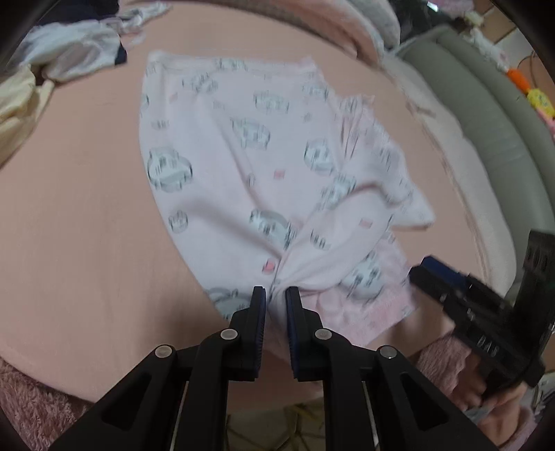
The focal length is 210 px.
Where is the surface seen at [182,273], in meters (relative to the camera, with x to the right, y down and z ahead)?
(-0.064, 0.026, 0.141)

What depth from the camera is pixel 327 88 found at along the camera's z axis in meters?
0.293

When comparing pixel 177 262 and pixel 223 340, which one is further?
pixel 177 262

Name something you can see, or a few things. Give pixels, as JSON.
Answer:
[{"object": "pink bed", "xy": [80, 243]}]

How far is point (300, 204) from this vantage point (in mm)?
189

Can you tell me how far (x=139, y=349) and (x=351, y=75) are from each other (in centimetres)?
62.3

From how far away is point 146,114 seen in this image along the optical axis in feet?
0.525

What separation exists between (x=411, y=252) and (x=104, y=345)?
0.336 metres

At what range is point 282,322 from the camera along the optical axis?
0.450ft

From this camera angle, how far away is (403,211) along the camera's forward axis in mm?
246

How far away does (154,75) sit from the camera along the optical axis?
0.177 metres

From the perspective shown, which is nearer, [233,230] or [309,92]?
[233,230]

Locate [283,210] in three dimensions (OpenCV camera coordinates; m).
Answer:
(0.008, -0.022, 0.180)

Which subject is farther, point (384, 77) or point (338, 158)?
point (384, 77)

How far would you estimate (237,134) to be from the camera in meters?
0.192

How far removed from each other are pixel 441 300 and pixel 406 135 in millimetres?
391

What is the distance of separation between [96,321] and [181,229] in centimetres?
9.5

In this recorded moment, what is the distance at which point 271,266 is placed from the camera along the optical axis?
15.6 centimetres
